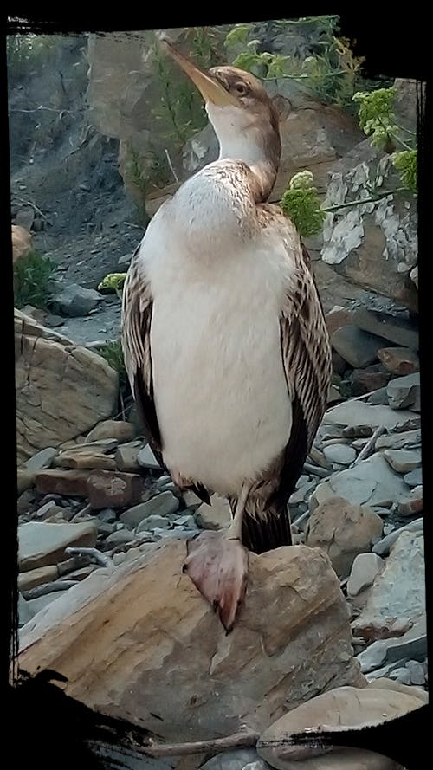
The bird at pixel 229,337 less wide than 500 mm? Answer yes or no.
yes
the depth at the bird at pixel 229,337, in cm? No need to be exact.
165 cm
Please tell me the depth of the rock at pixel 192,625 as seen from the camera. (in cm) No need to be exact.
168 cm
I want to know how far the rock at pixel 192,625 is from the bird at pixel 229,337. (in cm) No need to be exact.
31 cm
